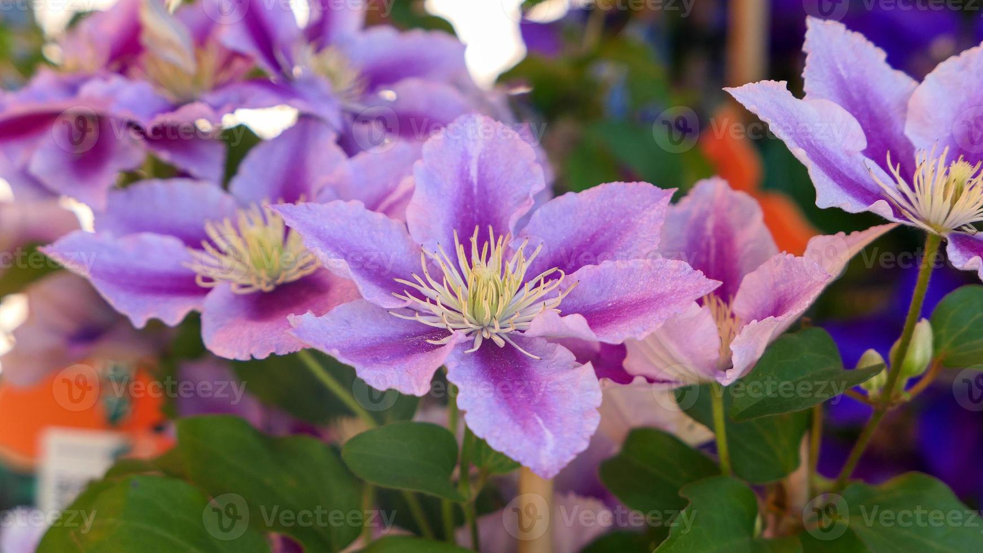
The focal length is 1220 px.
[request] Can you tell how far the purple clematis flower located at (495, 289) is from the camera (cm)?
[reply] The depth is 32.9 centimeters.
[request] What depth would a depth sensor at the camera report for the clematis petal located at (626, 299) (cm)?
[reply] It's 31.7 centimeters away.
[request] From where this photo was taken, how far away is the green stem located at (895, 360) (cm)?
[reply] Estimated at 33.5 centimeters.
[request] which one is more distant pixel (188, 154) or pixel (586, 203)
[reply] Farther: pixel (188, 154)
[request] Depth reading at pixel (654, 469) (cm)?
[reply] Looks like 35.5 centimeters.
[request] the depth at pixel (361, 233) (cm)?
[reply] Maybe 32.8 centimeters.
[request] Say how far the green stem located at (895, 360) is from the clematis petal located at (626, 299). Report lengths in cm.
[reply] Roughly 7.9 centimeters.
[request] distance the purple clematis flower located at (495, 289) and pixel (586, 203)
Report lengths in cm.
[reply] I'd say 3.5 centimeters.
